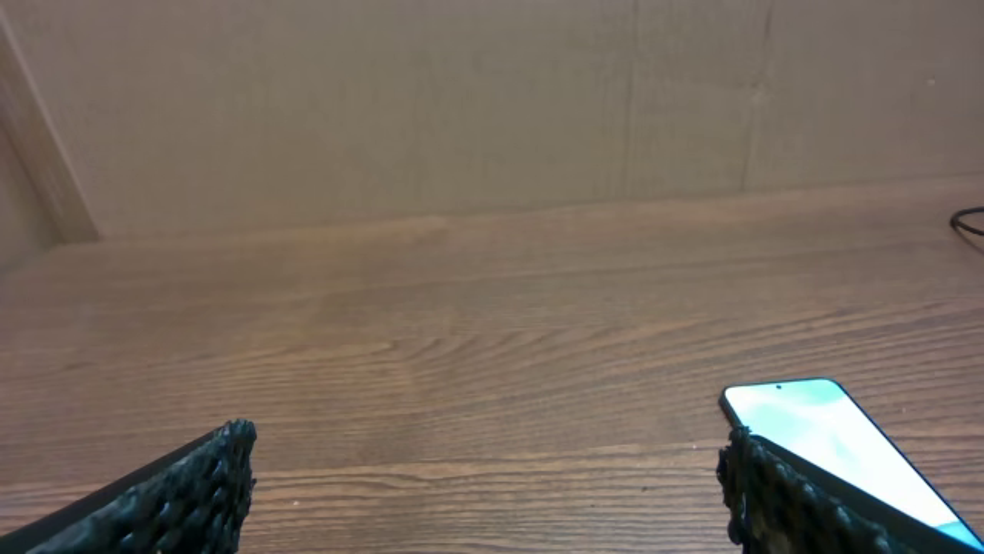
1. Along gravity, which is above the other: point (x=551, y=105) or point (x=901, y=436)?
point (x=551, y=105)
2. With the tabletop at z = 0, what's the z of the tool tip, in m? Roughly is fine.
0.17
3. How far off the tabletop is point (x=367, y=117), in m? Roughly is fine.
0.12
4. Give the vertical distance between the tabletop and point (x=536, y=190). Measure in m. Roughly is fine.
0.02
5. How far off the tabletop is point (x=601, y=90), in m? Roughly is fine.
0.13
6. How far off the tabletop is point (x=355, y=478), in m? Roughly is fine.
0.00
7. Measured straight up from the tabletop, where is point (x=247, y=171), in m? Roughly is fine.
0.07
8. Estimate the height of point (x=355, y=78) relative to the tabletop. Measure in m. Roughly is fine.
0.16
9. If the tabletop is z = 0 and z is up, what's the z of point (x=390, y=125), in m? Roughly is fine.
0.11
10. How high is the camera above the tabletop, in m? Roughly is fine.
0.24
